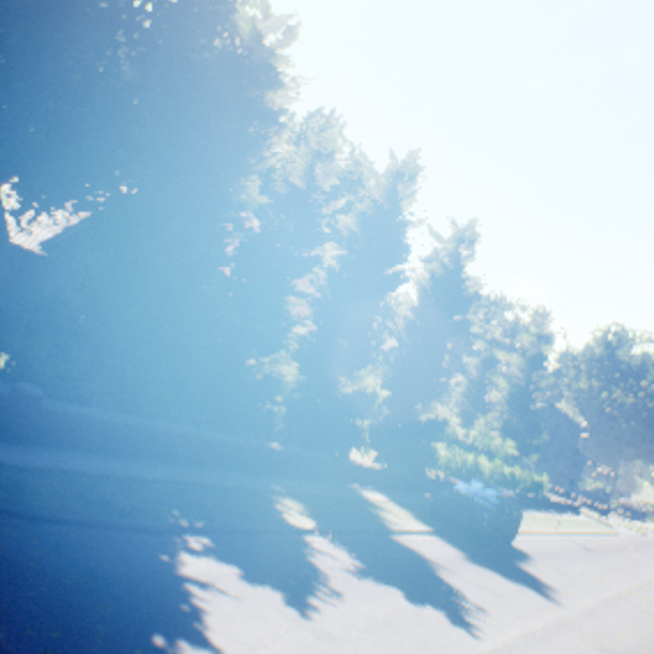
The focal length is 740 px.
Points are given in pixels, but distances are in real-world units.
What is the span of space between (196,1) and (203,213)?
6306mm

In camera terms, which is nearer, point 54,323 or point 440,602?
point 440,602

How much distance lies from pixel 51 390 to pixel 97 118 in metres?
8.54

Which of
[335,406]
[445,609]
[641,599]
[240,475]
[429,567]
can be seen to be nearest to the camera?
[445,609]

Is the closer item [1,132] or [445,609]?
[445,609]

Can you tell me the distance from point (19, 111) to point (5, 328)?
16.6 ft

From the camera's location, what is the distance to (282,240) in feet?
63.2

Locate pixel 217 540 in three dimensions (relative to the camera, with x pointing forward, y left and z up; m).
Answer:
(12.76, 1.70, -3.30)

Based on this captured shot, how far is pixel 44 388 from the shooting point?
1406 cm

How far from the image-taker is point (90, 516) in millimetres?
10997

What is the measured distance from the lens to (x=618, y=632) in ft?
58.6

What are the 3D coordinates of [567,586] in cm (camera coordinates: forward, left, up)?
(2163, -685, -710)

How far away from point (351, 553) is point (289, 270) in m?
7.64

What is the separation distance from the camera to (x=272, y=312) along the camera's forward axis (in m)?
20.0

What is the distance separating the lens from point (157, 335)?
16.6 m

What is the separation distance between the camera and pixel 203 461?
18007 mm

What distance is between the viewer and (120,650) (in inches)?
302

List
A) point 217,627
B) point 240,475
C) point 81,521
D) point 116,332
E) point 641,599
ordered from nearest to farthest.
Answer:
point 217,627, point 81,521, point 116,332, point 240,475, point 641,599

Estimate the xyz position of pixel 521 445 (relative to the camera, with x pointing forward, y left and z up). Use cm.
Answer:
(7157, -1876, -1082)

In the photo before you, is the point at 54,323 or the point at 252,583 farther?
the point at 54,323

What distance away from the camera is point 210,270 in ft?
55.6

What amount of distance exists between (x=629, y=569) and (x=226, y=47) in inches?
1072

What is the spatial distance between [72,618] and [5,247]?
24036mm
